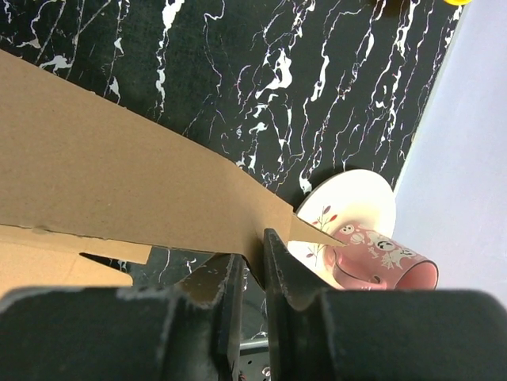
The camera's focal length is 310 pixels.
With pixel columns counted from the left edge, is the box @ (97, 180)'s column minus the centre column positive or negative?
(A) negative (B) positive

A

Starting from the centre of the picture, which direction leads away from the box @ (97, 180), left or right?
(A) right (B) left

A

